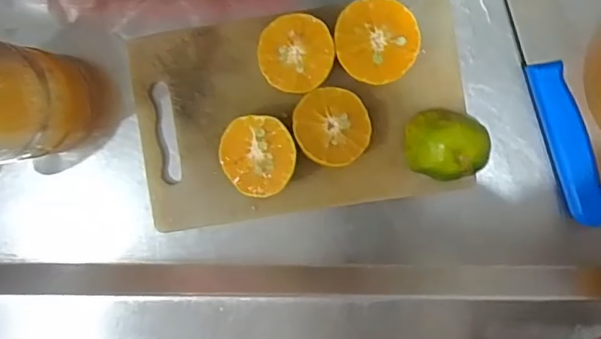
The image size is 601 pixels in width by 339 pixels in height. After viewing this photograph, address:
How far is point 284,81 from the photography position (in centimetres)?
35.8

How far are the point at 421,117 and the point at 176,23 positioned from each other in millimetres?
198

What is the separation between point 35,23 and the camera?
0.415 m

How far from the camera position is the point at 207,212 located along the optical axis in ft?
1.319

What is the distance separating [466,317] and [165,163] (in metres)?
0.262

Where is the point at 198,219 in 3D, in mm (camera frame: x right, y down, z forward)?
(-77, 37, 406)

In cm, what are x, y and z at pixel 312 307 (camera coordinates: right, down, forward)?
(1.0, 10.0, 39.2)

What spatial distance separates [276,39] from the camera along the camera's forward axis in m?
0.356

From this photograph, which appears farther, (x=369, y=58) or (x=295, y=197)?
(x=295, y=197)

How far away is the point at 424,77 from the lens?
1.252 feet

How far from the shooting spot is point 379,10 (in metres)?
0.344

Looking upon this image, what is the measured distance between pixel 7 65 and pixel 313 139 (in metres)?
0.207

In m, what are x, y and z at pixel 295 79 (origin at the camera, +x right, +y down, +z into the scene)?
(-0.003, -0.062, 0.356)

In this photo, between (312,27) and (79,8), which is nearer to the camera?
(312,27)

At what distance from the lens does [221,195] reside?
396mm

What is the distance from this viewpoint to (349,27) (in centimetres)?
34.5

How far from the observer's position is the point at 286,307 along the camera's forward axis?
38.8 cm

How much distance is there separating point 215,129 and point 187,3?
0.100m

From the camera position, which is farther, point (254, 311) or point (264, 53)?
point (254, 311)

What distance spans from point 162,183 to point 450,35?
243mm

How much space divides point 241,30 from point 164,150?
0.357ft
